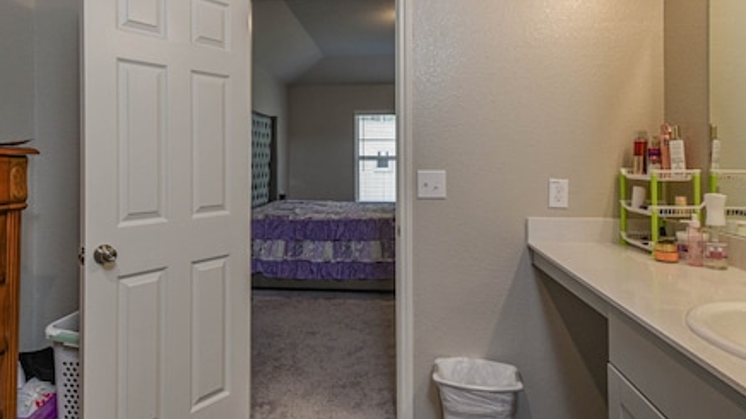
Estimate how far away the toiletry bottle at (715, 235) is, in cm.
152.9
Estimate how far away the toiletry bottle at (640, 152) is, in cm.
182.6
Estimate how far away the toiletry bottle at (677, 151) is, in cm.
168.9
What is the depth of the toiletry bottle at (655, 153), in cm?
176.0
